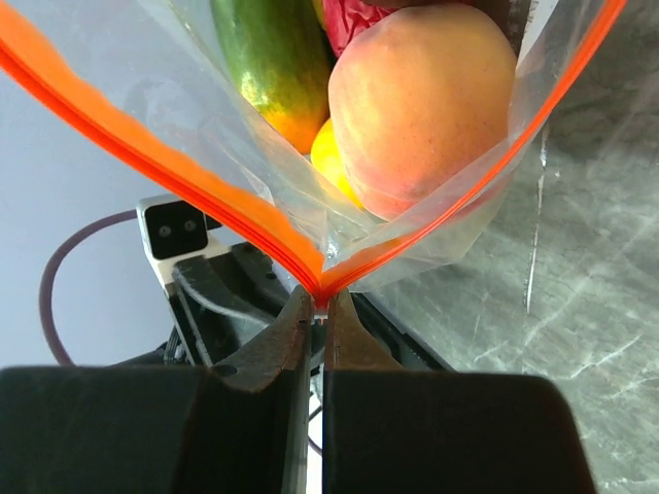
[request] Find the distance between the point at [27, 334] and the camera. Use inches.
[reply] Close to 24.0 in.
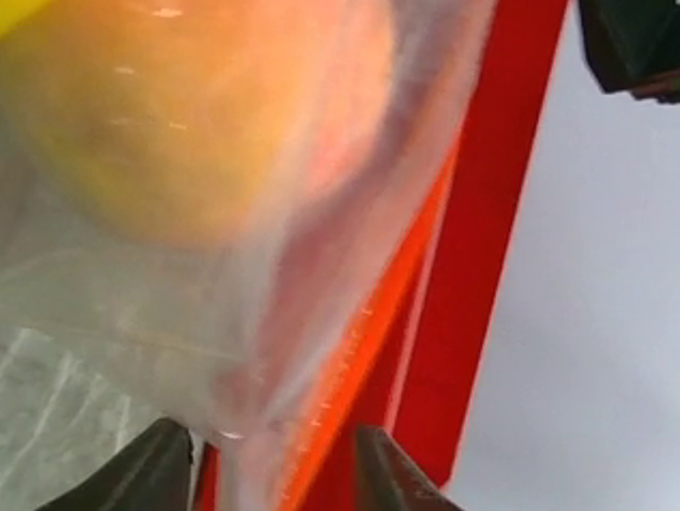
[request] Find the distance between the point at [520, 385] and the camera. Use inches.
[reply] Close to 31.7 in.
